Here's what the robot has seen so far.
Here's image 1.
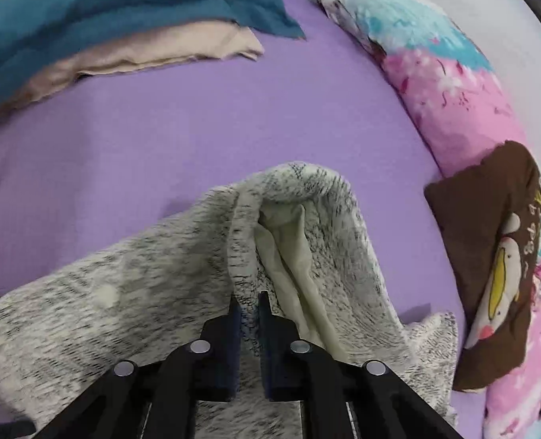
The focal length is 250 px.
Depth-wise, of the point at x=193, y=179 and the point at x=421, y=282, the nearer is the point at x=193, y=179.
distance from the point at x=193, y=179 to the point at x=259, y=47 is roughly 23.1 cm
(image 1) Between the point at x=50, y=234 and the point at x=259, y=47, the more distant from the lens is the point at x=259, y=47.
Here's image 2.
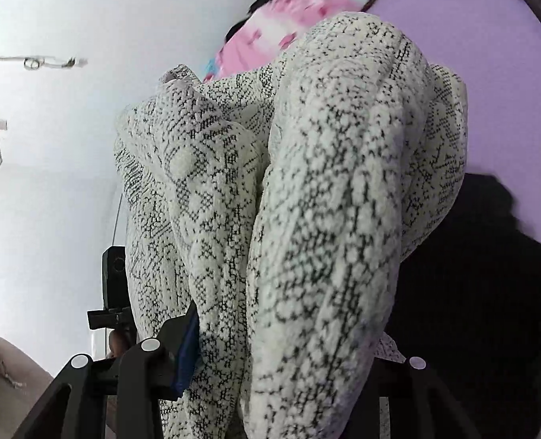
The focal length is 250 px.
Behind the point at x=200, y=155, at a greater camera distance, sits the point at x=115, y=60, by 71.4 cm.
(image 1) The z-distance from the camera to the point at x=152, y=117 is 20.6 cm.
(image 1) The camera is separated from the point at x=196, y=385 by 5.7 cm.
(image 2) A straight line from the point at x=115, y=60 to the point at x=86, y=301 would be 129.6 cm long.
